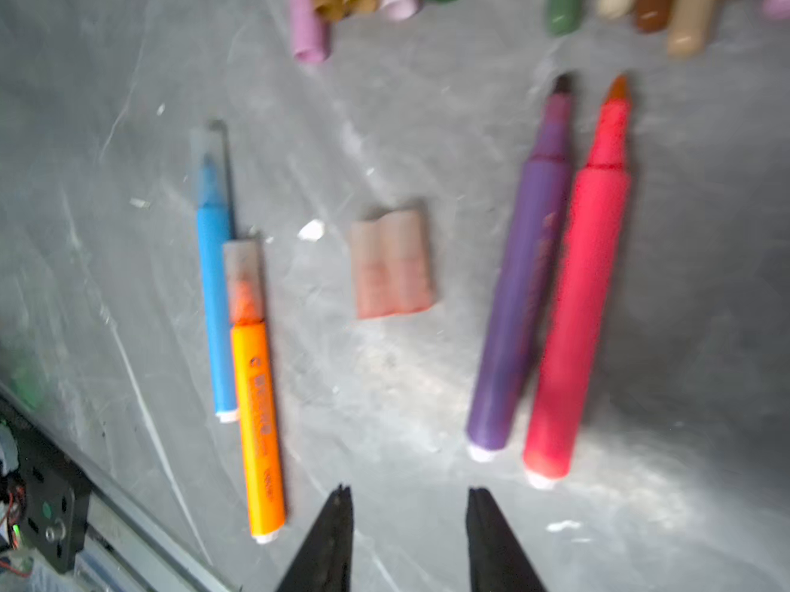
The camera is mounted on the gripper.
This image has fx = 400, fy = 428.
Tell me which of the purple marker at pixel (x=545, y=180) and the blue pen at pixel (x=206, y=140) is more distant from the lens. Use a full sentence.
As for the purple marker at pixel (x=545, y=180) and the blue pen at pixel (x=206, y=140), the farther away is the blue pen.
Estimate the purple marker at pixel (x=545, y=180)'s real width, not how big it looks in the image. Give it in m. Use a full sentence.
Side to side, the width of the purple marker at pixel (x=545, y=180) is about 0.016 m.
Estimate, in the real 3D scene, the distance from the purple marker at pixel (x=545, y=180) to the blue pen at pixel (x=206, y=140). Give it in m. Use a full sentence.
As the crow flies, the purple marker at pixel (x=545, y=180) to the blue pen at pixel (x=206, y=140) is 0.158 m.
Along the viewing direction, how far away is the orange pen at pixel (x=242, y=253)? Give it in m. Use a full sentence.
From the lens, the orange pen at pixel (x=242, y=253) is about 0.188 m away.
